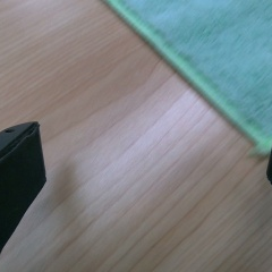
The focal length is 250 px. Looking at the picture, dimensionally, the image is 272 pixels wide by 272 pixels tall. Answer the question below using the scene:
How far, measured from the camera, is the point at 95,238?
102 millimetres

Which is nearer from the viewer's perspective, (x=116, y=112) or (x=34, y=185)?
(x=34, y=185)

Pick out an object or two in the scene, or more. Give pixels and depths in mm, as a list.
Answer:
- cloth (263, 73): 129 mm

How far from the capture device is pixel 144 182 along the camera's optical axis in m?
0.110

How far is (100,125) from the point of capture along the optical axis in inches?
4.73

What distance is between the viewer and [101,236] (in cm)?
10.2

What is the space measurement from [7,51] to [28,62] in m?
0.015

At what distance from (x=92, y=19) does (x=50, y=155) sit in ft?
0.276

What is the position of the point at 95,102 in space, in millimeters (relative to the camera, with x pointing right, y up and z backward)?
(-20, 17, -125)

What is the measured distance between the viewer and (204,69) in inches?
5.15

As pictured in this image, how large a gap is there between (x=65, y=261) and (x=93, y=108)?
69 millimetres

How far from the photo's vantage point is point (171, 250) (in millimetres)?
100

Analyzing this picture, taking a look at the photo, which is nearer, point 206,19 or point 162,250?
point 162,250

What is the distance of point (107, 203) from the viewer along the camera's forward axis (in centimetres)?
10.7

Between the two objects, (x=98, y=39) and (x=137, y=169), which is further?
(x=98, y=39)

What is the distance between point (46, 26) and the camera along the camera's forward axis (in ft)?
0.470

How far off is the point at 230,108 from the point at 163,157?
43 mm

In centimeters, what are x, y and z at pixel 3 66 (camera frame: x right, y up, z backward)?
(-7.1, 3.8, -13.4)
